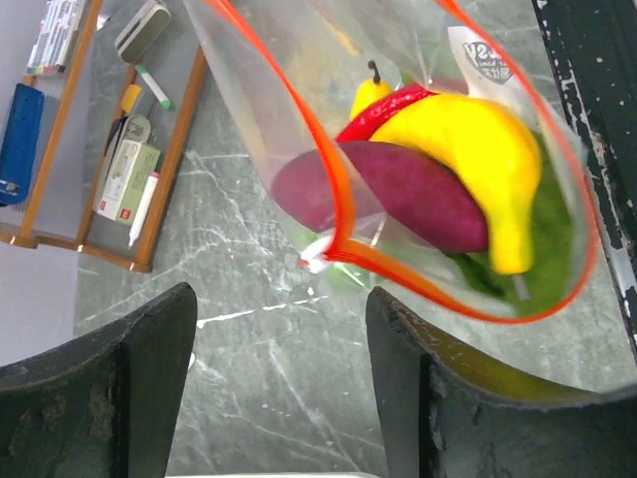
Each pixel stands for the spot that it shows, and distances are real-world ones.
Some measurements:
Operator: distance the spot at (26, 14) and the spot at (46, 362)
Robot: around 86.8 cm
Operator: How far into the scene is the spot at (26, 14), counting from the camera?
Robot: around 71.6 cm
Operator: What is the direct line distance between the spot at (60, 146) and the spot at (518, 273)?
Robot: around 78.9 cm
